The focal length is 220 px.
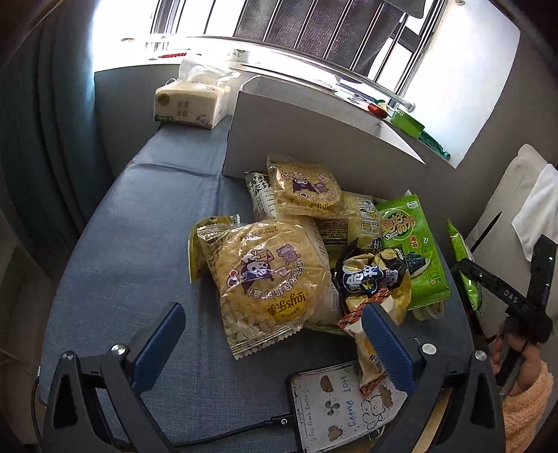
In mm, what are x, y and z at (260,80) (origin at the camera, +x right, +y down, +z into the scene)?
(-27, -305, 323)

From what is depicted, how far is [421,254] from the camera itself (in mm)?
211

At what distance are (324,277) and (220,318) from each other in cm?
8.8

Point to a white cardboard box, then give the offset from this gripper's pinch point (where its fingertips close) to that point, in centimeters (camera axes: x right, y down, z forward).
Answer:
(314, 139), offset (4.7, -15.7, 10.3)

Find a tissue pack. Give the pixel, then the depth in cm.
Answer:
(191, 104), 31.4 cm

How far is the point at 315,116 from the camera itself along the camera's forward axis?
21.2 cm

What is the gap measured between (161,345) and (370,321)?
102 mm

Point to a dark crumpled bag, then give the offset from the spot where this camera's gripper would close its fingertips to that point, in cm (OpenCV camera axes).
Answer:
(369, 275), offset (8.3, -0.5, 4.4)

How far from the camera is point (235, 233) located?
0.16m

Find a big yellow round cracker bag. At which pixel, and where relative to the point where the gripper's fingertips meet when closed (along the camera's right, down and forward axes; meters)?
(268,278), offset (-0.004, -0.011, 0.004)

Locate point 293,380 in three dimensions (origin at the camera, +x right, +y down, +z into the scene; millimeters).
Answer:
(14, 105, 136)

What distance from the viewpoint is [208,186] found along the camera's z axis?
9.96 inches

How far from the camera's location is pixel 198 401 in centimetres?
11.4

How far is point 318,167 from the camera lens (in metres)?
0.24

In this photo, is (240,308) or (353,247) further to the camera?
(353,247)

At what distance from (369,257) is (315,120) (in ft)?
0.53

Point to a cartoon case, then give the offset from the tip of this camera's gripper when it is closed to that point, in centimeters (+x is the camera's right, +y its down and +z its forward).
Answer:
[342, 404], offset (5.4, 9.6, -0.2)

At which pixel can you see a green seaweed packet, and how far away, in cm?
(408, 244), 22.4 cm

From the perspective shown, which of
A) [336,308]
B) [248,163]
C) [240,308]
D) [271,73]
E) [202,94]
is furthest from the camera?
[271,73]

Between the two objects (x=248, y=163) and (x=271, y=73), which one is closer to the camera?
(x=248, y=163)

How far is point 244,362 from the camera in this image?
5.65 inches

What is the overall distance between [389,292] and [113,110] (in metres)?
0.67

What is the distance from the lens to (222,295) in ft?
0.42
